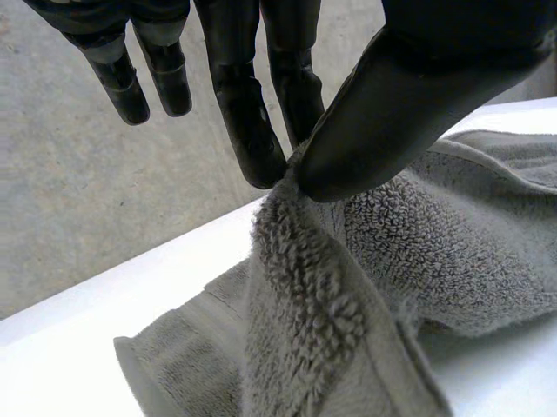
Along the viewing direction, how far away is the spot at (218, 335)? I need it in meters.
around 0.300 m
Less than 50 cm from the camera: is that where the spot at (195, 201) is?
no
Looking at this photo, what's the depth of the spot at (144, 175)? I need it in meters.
around 0.623 m
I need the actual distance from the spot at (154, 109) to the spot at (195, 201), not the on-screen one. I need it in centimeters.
around 18.7 cm
